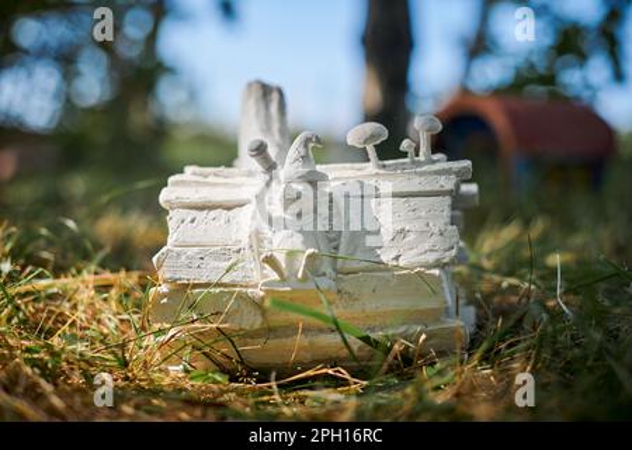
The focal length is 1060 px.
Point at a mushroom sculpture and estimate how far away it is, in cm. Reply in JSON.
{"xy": [368, 139], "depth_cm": 74.5}
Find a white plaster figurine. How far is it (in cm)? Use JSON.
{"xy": [308, 248], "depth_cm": 73.2}
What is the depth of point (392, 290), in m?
0.747
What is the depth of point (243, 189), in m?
0.774
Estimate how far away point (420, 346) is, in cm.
74.9
